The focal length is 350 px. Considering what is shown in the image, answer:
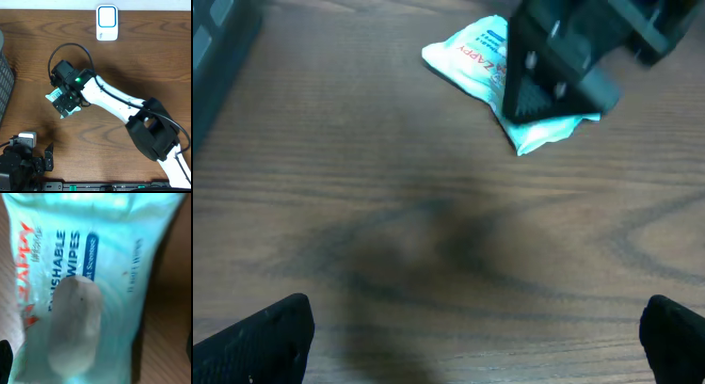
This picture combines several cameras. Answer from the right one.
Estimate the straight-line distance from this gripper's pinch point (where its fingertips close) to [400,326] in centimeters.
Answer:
12.0

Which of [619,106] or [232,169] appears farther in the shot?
[619,106]

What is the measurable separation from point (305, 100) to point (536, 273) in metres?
0.202

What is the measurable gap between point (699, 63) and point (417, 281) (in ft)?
1.059

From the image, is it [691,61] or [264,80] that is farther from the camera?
[691,61]

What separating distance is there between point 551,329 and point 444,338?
0.066m

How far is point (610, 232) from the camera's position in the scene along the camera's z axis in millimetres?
235

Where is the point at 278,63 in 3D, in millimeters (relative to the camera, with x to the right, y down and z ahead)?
(-128, -97, 269)

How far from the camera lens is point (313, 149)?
0.791 feet

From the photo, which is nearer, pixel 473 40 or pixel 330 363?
pixel 330 363

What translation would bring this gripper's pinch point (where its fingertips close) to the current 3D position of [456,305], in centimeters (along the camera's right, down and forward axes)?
(-0.1, 3.4, 11.3)

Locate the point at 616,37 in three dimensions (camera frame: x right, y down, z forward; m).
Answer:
(0.078, -0.072, 0.155)

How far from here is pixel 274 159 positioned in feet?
0.776

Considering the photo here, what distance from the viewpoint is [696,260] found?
230 millimetres

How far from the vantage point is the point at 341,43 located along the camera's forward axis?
282 millimetres

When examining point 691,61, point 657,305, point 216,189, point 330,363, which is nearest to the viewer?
point 657,305

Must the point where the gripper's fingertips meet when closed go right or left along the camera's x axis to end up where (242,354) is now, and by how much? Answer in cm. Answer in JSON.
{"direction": "left", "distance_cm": 5.0}

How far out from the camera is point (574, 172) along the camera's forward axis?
25.1 cm

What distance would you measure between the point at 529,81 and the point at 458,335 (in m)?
0.152

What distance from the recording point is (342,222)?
0.223m

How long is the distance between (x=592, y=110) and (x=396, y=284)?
147 millimetres

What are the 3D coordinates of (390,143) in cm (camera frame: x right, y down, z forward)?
(-4.0, -3.4, 24.8)

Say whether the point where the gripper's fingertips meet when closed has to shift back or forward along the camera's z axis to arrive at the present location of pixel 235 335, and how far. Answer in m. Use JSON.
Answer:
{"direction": "back", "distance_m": 0.019}

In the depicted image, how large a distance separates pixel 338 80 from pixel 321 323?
172mm

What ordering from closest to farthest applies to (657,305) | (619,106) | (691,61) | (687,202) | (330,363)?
(657,305)
(330,363)
(687,202)
(619,106)
(691,61)

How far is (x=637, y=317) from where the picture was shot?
0.696ft

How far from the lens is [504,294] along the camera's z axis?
21.3cm
